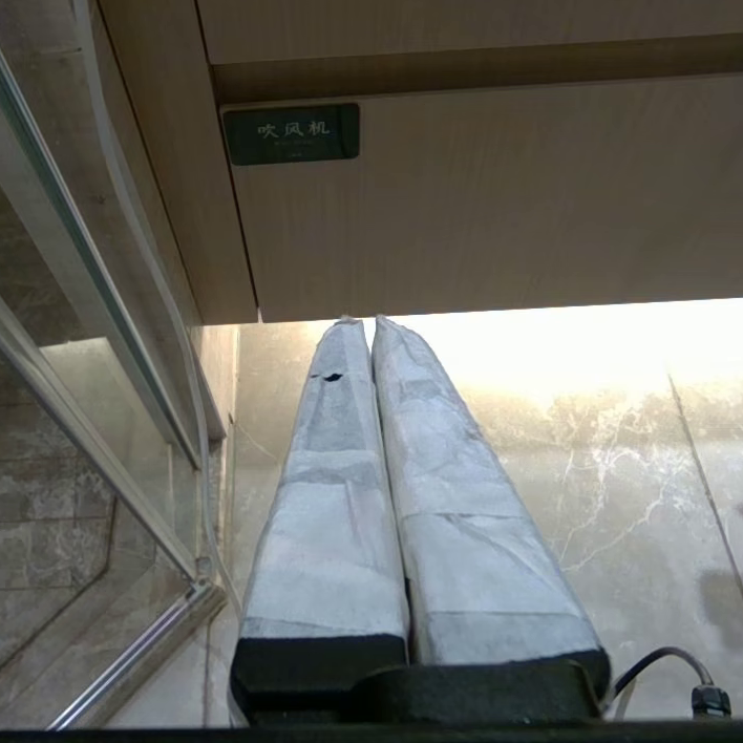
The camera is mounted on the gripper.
How wide should I open the fingers to get around the label? approx. 4.1 cm
How far does the label lie from the point of view of this shot? approx. 50.2 cm
The label — real length? approx. 9.7 cm
